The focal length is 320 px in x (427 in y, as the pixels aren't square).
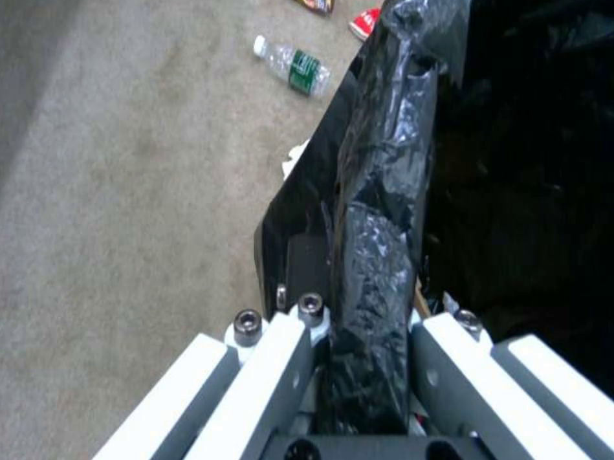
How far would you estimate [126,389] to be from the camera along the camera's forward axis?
436mm

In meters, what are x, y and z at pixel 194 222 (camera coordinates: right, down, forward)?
(-0.194, -0.009, 0.540)

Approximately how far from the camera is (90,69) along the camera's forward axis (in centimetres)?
58.0

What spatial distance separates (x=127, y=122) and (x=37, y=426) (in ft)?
1.23

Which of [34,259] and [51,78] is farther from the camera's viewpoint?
[51,78]

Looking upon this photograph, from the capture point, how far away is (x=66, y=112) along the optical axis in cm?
54.0

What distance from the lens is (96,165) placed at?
525 mm

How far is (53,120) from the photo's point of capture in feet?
1.74

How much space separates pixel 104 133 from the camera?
0.55m

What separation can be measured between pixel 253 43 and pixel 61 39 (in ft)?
1.21

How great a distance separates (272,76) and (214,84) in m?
0.13

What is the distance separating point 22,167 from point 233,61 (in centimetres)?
40.2

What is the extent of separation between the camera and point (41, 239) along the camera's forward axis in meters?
0.47

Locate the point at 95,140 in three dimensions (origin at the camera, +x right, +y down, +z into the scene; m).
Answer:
(-0.367, -0.116, 0.539)

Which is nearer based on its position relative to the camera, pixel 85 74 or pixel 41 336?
pixel 41 336

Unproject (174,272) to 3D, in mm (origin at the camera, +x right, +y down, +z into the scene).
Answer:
(-213, 51, 505)

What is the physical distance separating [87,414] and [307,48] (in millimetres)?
685

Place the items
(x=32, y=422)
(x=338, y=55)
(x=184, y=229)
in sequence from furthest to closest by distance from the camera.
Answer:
1. (x=338, y=55)
2. (x=184, y=229)
3. (x=32, y=422)

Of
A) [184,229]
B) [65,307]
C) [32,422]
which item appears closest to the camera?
[32,422]

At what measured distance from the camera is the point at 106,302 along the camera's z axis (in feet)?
1.52

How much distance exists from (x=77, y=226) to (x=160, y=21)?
37.6cm

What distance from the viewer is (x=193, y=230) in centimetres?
53.6

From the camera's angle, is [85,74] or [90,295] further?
[85,74]
